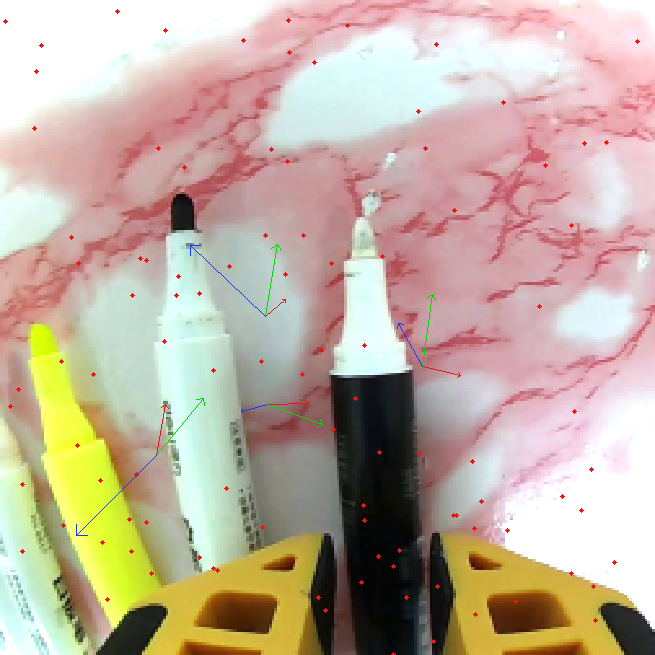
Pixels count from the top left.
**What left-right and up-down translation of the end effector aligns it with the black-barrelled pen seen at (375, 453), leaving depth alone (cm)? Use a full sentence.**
The end effector points straight at the black-barrelled pen seen at (375, 453) after shifting 0.5 centimeters right and 1.9 centimeters up.

